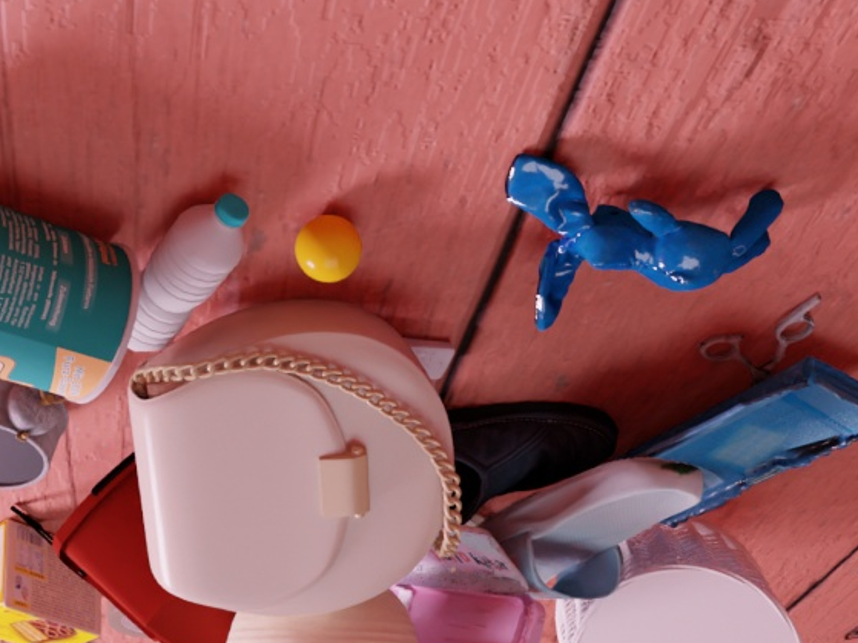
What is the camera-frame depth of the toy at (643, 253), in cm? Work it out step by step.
Opposite edges: (541, 258), (784, 202)
True size across the line of sight ≈ 15.0 cm
Size in pixels = √((784 − 541)² + (258 − 202)²) = 249 px
Focal length ≈ 1410 px
Depth = focal length × true size ÷ size in pixels = 1410 × 15.0 ÷ 249 = 84.9 cm
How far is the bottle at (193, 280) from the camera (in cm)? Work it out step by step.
Opposite edges: (247, 204), (128, 347)
True size across the line of sight ≈ 11.3 cm
Size in pixels = √((247 − 128)² + (347 − 204)²) = 186 px
Depth = focal length × true size ÷ size in pixels = 1410 × 11.3 ÷ 186 = 85.7 cm
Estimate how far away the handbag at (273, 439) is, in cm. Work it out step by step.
Opposite edges: (133, 454), (453, 454)
True size across the line of sight ≈ 21.7 cm
Size in pixels = 453 − 133 = 320 px
Depth = focal length × true size ÷ size in pixels = 1410 × 21.7 ÷ 320 = 95.6 cm
